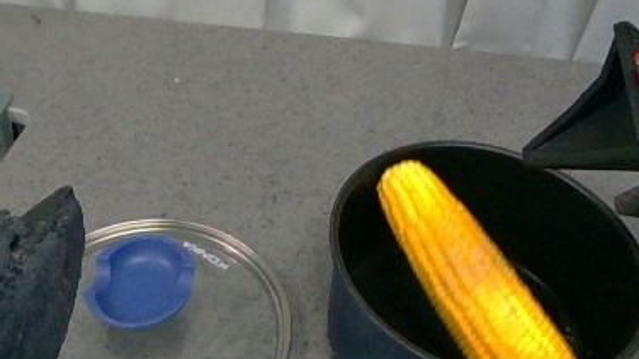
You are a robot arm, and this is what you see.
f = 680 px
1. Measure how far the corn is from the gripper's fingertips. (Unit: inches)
My estimate: 10.8 inches.
